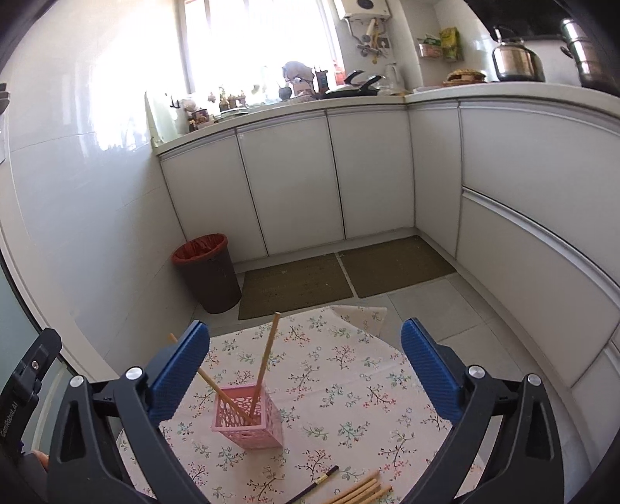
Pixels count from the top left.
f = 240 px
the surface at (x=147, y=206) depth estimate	81.1 cm
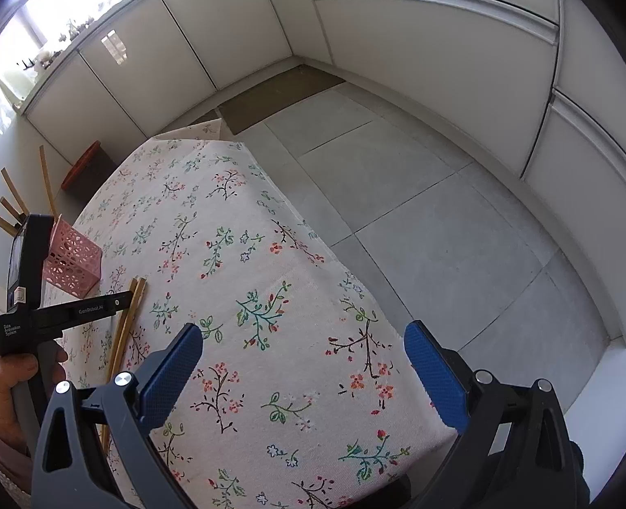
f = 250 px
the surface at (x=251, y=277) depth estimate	20.0 cm
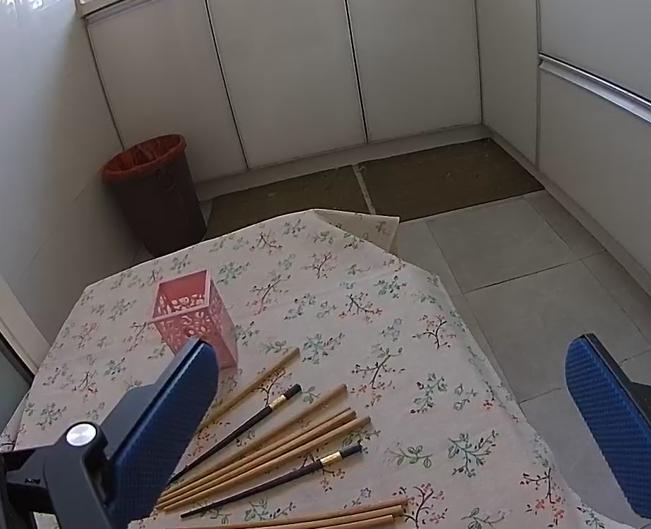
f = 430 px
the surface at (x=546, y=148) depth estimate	97.2 cm
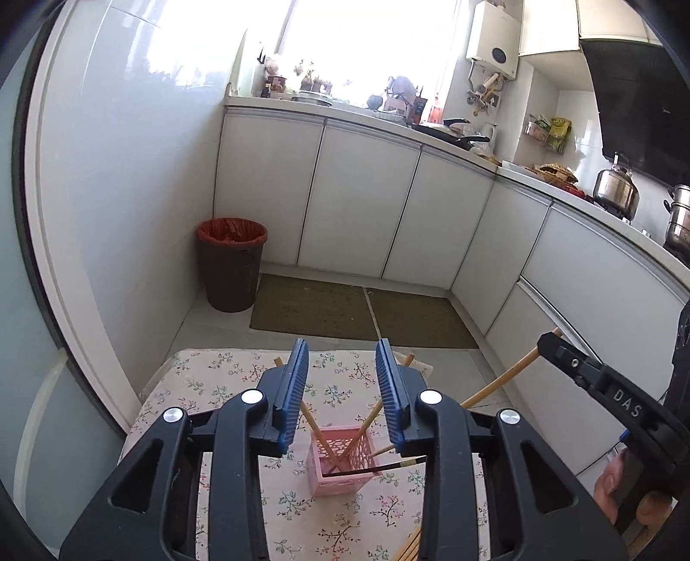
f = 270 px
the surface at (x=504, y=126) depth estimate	126.0 cm
